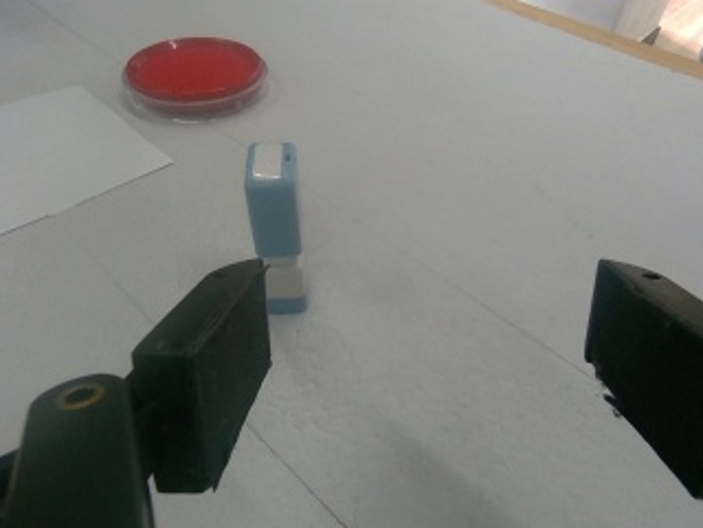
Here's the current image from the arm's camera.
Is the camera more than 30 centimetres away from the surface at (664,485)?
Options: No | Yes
No
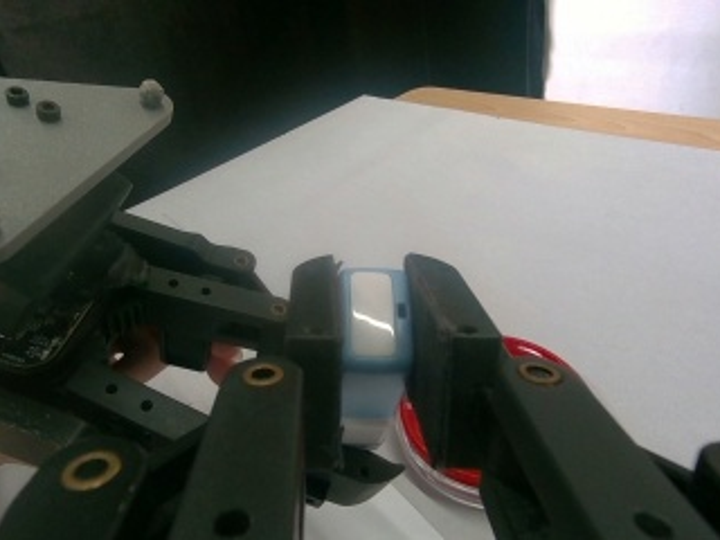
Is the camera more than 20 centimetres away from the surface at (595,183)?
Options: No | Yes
Yes
